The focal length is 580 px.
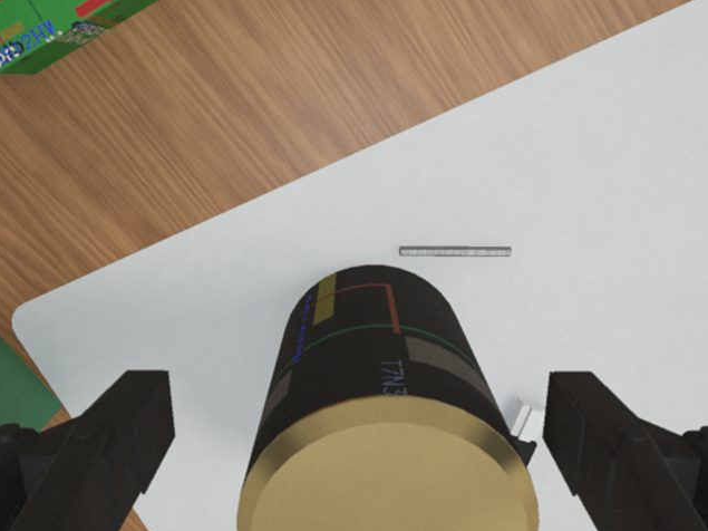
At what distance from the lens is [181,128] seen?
215mm

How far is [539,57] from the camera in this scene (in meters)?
0.209

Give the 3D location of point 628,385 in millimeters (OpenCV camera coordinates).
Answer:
(118, 52, 248)

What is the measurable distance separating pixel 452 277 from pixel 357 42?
0.097m

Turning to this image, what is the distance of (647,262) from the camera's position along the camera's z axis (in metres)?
0.232

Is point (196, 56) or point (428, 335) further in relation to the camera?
point (196, 56)

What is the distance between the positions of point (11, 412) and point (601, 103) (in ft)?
0.832

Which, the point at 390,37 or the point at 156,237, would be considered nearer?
the point at 390,37

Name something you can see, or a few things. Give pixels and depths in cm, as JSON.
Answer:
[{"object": "can", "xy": [381, 421], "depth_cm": 12.7}]

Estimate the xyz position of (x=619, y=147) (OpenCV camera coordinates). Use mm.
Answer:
(101, -45, 218)

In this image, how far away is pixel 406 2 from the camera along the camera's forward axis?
0.666 feet

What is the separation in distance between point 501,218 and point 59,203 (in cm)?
17.2

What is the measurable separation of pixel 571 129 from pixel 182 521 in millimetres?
240

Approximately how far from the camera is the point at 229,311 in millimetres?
237

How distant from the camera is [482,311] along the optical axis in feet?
0.779

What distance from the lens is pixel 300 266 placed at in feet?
0.759

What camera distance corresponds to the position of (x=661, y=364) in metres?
0.245

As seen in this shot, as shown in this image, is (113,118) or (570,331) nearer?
(113,118)
